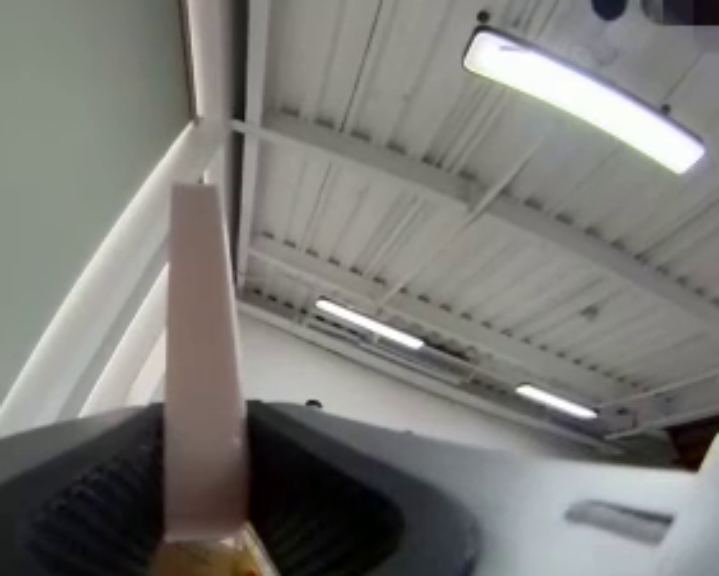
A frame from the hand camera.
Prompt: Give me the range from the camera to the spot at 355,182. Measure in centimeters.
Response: The depth is 275.4 centimeters.

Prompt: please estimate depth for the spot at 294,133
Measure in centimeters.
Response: It's about 222.9 centimeters away.

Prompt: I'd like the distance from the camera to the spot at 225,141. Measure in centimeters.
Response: Looks like 219.4 centimeters.

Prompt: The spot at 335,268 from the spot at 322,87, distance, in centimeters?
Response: approx 198.8 centimeters

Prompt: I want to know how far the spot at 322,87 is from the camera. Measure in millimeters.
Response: About 2063 millimeters from the camera.

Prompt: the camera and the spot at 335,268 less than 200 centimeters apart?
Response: no

